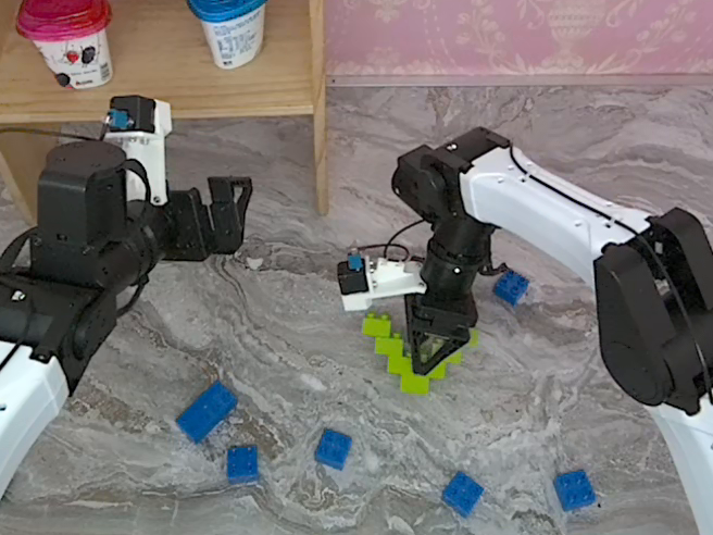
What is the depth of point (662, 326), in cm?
59.1
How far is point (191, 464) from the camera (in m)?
0.872
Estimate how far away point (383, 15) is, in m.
1.167
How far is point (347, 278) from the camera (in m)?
0.851
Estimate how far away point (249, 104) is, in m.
0.920
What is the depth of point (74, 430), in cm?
89.6
